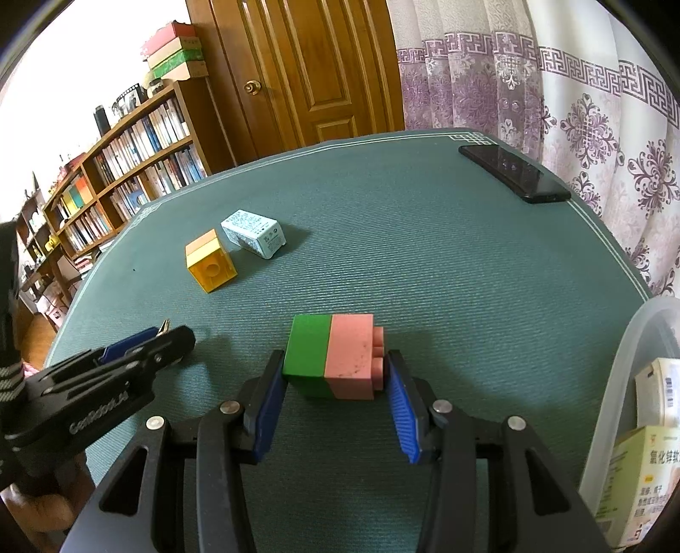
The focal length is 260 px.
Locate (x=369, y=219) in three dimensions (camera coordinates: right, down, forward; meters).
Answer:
(0.030, -0.063, 0.224)

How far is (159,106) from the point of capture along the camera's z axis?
0.74 metres

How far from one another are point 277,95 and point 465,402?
1245mm

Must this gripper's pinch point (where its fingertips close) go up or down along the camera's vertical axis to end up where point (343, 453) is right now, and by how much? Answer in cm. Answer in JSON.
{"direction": "down", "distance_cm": 3.8}

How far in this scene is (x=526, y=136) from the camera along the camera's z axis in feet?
1.00

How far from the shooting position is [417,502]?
0.264ft

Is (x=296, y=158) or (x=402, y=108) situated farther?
(x=402, y=108)

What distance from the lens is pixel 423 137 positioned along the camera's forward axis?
37.5cm

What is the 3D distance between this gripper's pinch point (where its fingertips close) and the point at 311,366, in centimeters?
2.6

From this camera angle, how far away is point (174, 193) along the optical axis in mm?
478

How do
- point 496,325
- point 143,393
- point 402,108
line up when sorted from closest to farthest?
point 143,393, point 496,325, point 402,108

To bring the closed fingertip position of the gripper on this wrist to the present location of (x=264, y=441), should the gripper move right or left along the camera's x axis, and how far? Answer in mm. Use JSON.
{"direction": "left", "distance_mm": 24}

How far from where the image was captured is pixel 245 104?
3.000 ft

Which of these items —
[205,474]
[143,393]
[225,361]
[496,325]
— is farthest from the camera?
[225,361]

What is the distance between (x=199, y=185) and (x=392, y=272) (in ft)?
1.52

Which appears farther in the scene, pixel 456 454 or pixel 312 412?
pixel 312 412

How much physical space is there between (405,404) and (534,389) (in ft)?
0.26

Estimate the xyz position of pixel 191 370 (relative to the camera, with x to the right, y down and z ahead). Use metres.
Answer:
(-0.098, 0.054, 0.152)

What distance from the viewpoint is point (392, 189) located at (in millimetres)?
256

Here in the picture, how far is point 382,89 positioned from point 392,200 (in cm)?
102.0

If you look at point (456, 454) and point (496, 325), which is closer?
point (456, 454)

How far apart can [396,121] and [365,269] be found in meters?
1.12

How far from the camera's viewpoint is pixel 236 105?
0.91 meters

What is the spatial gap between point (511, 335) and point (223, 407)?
0.477ft

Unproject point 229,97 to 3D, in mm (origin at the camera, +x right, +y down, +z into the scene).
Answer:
(-484, -885, 879)

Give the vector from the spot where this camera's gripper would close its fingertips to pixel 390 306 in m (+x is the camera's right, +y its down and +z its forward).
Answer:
(0.032, -0.027, 0.026)

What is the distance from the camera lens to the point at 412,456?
0.07 meters
